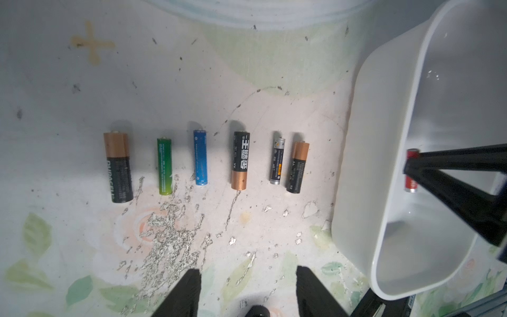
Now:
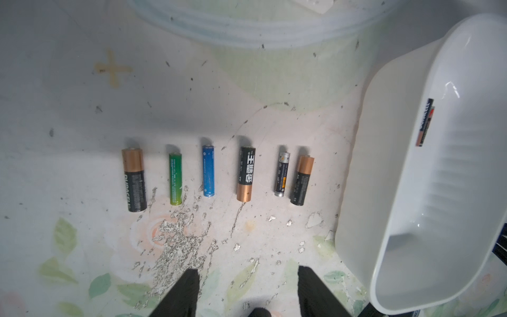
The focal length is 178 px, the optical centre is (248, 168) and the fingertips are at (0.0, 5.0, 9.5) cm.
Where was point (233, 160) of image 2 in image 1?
[227, 146]
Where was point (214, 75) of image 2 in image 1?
[205, 55]
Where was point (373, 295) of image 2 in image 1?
[374, 281]
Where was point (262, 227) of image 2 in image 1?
[258, 218]
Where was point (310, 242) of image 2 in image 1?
[307, 233]
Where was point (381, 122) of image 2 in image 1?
[374, 106]
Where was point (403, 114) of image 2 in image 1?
[396, 97]
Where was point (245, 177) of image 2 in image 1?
[240, 164]
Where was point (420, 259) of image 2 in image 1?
[414, 245]
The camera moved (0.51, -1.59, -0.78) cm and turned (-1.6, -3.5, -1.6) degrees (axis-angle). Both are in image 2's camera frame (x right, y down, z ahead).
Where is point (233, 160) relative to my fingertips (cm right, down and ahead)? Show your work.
Match in image 1: (227, 146)
Lens distortion: small
Without the rotation = (227, 146) rotated by (1.6, 3.5, 1.6) degrees = (239, 141)
Disparity in y = 141 - 160 = -19 px
Pixels from centre = 141 - 168 = -27 px
Depth = (focal length * move down - pixels from centre * move ahead) / disparity = (178 * (-1.59) - (-27) * (-0.78)) / (-19) = (-283.02 - 21.06) / (-19) = -304.08 / (-19) = 16.0 cm
Right of the camera = (x - centre x) * depth / focal length = (233 - 248) * 16.0 / 178 = -1.3 cm
Down from the camera = (y - centre y) * depth / focal length = (160 - 168) * 16.0 / 178 = -0.7 cm
From the fingertips = (right, down, depth) - fingertips = (-1.3, -0.7, 16.0) - (0.0, 5.0, 9.5) = (-1.3, -5.7, 6.5) cm
Between the fingers? no
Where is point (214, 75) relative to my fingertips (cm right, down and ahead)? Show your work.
Match in image 1: (205, 55)
Lens distortion: small
Without the rotation = (205, 55) rotated by (1.6, 3.5, 1.6) degrees = (219, 48)
Disparity in y = 48 - 75 = -27 px
Pixels from centre = 48 - 168 = -120 px
Depth = (focal length * move down - pixels from centre * move ahead) / disparity = (178 * (-1.59) - (-120) * (-0.78)) / (-27) = (-283.02 - 93.6) / (-27) = -376.62 / (-27) = 13.9 cm
Right of the camera ~ -2.7 cm
Down from the camera ~ -6.9 cm
From the fingertips = (right, down, depth) - fingertips = (-2.7, -6.9, 13.9) - (0.0, 5.0, 9.5) = (-2.7, -11.9, 4.4) cm
Between the fingers? no
